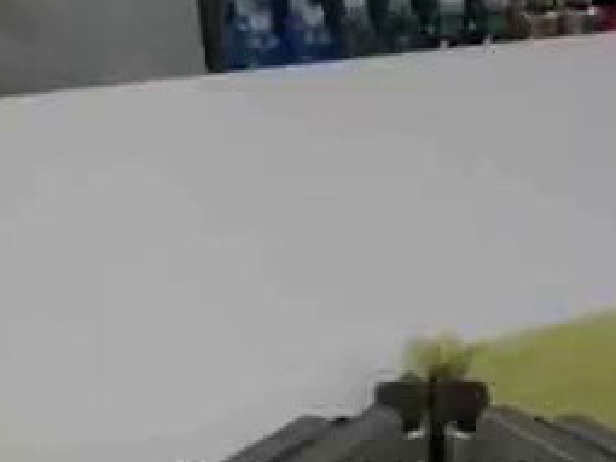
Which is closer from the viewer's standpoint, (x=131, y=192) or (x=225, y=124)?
(x=131, y=192)

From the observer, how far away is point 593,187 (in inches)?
12.37

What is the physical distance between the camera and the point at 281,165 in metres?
0.347

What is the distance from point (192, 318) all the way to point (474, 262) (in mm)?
99

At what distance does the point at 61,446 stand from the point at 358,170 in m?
0.168

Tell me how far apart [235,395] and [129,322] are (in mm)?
52

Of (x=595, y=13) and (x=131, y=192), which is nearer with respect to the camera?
(x=131, y=192)

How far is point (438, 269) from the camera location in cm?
27.8

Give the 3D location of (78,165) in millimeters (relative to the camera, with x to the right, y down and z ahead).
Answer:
(-99, -29, 358)

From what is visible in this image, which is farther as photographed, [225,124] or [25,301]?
[225,124]

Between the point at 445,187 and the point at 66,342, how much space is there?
0.155 m

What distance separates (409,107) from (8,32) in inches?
59.21

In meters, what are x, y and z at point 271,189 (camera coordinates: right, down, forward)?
(-0.014, -0.017, 0.332)

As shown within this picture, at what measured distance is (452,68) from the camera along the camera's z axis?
42.1 cm

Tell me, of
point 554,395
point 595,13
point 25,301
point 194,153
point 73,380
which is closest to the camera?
point 554,395

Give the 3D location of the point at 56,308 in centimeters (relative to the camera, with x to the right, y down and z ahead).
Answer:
(-8.3, 2.5, 27.6)

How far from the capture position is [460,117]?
375 mm

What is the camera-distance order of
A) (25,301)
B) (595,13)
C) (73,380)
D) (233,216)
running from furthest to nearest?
(595,13), (233,216), (25,301), (73,380)

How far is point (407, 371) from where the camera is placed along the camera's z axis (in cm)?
23.8

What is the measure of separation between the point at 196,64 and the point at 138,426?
158.5 centimetres

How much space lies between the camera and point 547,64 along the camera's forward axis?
0.420 m

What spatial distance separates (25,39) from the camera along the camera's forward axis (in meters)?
1.699

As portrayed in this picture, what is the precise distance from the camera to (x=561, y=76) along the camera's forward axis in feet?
1.327
